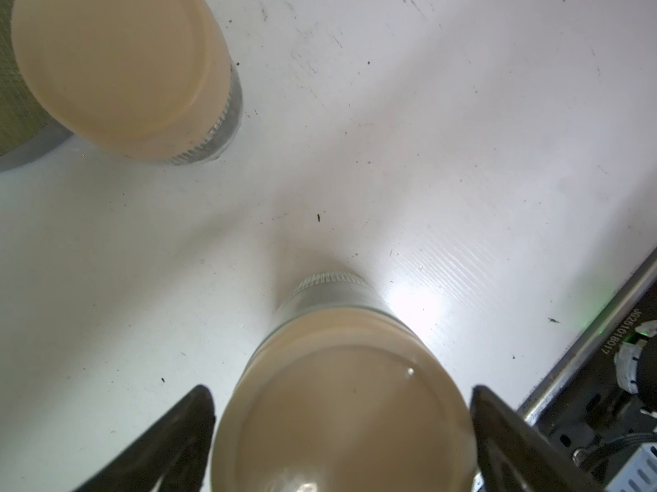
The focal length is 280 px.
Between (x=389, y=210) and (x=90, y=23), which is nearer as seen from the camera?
(x=90, y=23)

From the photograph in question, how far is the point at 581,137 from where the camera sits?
20.8cm

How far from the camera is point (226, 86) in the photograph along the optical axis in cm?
13.5

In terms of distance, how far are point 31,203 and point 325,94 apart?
0.21 m

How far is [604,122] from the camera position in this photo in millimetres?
208

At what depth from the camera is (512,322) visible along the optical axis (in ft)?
0.69

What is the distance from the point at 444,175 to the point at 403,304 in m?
0.10

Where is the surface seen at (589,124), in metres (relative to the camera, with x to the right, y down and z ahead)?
(0.207, -0.091, 0.208)

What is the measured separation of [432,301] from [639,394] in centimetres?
16.2

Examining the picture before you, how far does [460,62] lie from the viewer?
0.661ft

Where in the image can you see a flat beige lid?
(341, 426)

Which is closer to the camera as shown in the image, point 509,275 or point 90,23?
point 90,23

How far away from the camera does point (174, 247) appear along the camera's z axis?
0.20 meters

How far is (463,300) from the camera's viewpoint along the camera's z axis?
0.21 metres

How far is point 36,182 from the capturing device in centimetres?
19.6

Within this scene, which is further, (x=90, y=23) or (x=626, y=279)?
(x=626, y=279)

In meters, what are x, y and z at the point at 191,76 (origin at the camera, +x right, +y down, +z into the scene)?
(-0.059, -0.069, 0.122)

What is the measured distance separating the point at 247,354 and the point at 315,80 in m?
0.19
